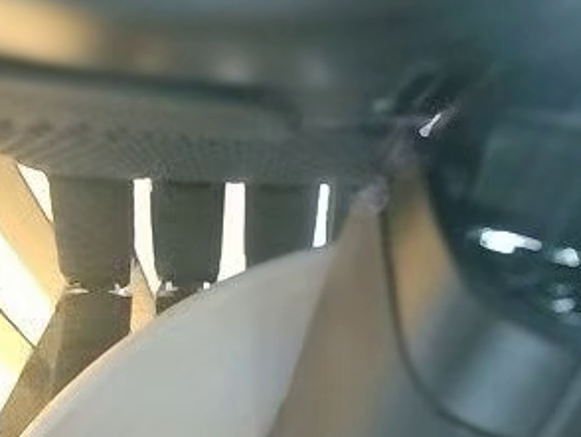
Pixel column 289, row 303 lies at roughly 3.7 inches from the camera.
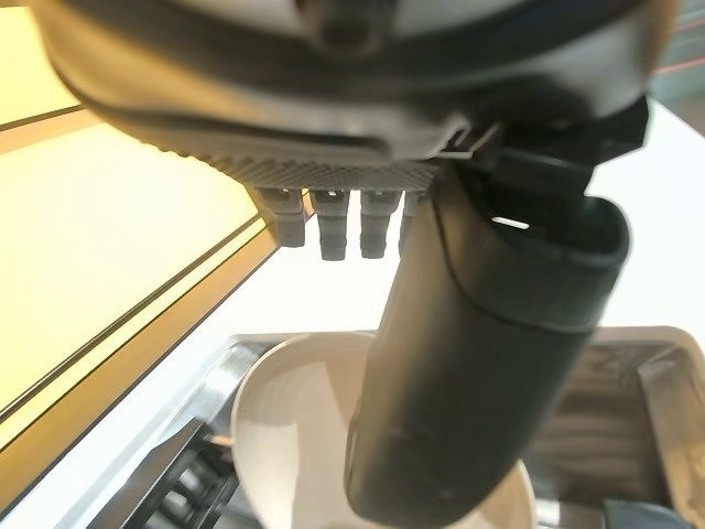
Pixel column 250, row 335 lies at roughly 15.6 inches from the camera.
